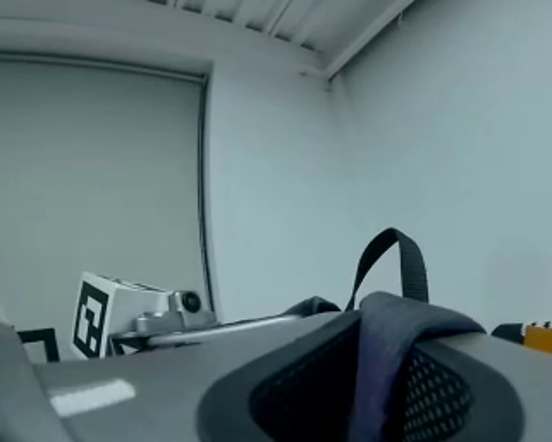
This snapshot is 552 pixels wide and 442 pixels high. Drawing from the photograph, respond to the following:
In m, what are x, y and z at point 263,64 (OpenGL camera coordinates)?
(-0.177, 1.347, -2.115)

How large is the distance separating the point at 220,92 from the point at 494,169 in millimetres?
1978

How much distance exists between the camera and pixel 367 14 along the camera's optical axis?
164.5cm

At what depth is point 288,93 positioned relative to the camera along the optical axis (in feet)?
7.124

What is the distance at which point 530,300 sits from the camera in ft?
2.969

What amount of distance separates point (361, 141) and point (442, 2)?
1303 mm

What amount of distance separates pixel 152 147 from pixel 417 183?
75.87 inches

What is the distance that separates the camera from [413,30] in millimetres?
1474

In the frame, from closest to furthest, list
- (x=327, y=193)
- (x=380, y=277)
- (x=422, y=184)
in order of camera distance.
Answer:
(x=422, y=184)
(x=380, y=277)
(x=327, y=193)

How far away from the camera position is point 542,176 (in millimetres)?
817

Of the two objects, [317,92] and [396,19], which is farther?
[317,92]

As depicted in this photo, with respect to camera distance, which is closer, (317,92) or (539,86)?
(539,86)

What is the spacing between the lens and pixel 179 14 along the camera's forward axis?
5.921 ft

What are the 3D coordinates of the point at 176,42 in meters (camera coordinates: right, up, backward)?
(-0.856, 1.309, -1.809)

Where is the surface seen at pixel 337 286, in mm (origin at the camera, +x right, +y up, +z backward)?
(443, -500, -1924)

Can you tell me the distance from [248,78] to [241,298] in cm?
167.5

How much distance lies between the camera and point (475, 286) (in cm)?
120.5

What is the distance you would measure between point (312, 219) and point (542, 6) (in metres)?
2.106

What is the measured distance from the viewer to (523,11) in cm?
72.8

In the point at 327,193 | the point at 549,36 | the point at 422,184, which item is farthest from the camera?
the point at 327,193

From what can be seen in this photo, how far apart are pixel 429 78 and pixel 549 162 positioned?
3.307 feet

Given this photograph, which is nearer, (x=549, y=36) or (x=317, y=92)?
(x=549, y=36)

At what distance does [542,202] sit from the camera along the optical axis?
83.0cm
